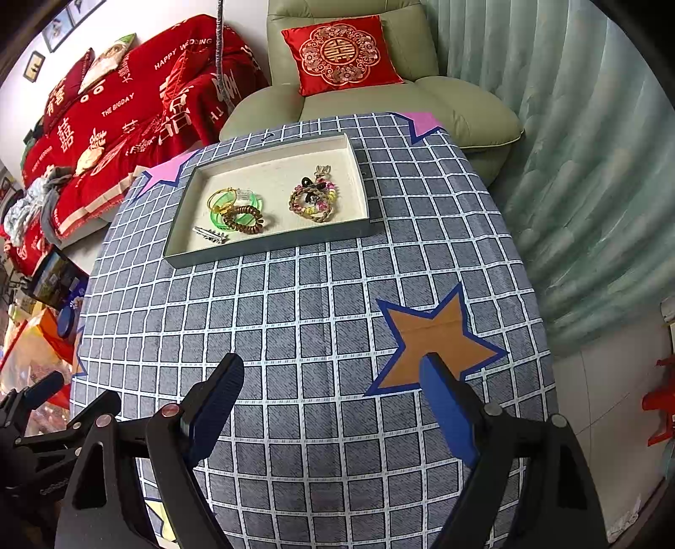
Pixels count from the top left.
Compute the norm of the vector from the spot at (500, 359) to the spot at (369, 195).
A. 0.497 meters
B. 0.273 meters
B
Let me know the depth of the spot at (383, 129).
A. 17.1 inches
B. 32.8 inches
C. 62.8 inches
A
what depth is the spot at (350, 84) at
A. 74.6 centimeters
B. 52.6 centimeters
A
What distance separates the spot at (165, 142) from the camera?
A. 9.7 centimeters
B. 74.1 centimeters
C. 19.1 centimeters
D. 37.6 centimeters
B
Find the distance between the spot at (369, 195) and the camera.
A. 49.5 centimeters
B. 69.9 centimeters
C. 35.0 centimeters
C
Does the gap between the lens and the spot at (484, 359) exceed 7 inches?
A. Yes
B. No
A
